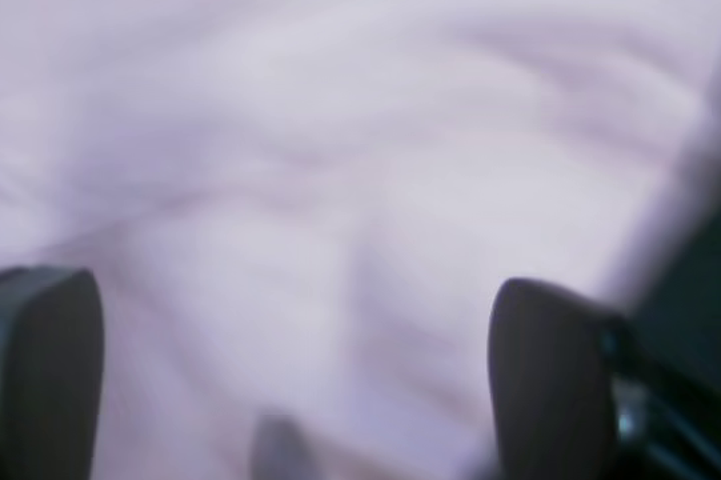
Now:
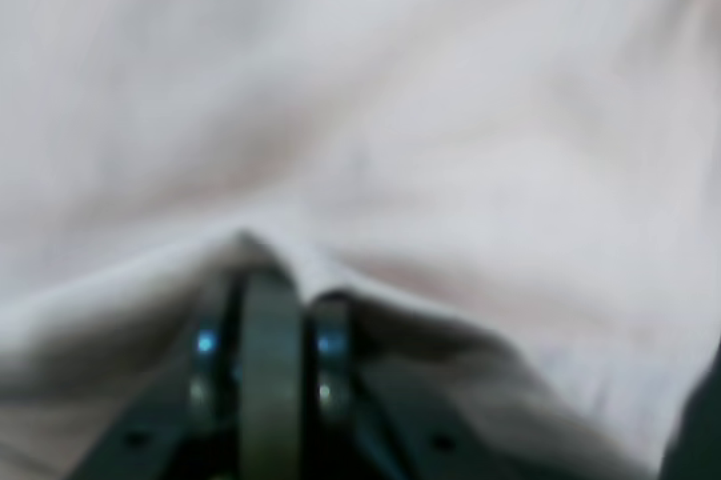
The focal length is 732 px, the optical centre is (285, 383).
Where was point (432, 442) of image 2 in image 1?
on the gripper
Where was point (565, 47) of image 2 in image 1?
out of view
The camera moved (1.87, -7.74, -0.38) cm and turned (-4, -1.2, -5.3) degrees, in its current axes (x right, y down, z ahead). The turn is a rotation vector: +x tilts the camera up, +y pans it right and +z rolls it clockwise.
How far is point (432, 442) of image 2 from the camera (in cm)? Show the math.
In image 1: it moves with the camera, so can't triangulate
Depth ≈ 8.4 cm
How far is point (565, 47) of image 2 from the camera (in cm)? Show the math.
In image 1: out of view, so can't triangulate
Depth ≈ 16.4 cm
